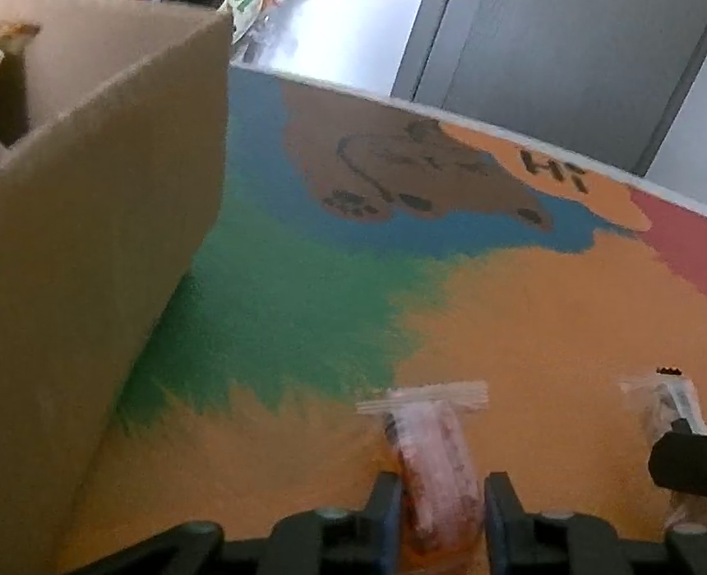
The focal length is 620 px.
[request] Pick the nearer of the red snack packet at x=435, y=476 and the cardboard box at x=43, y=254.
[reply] The cardboard box.
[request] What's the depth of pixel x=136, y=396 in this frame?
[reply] 18.7 centimeters.
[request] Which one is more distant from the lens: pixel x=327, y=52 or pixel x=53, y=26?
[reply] Pixel x=327, y=52.
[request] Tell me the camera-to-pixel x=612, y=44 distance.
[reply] 167.9 centimeters.
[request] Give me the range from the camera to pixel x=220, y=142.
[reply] 20.3 centimeters.
